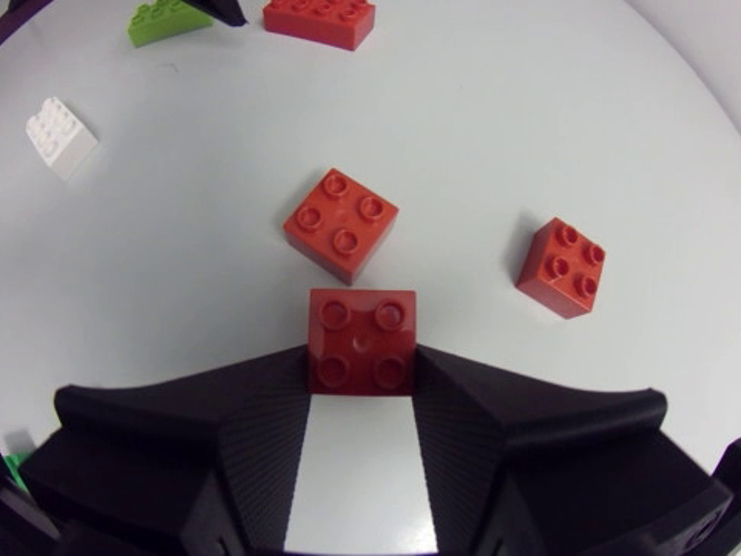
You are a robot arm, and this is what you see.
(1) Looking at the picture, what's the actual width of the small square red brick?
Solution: 1.3 in
